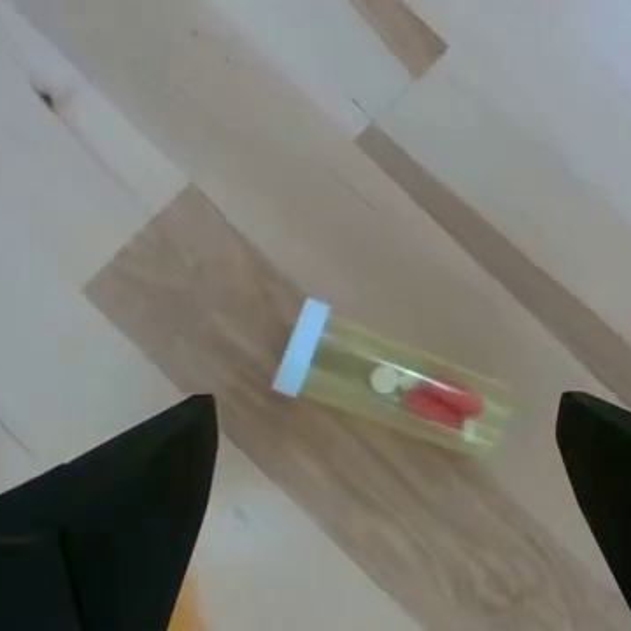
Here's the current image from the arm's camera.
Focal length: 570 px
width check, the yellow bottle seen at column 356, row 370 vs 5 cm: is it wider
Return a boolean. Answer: false
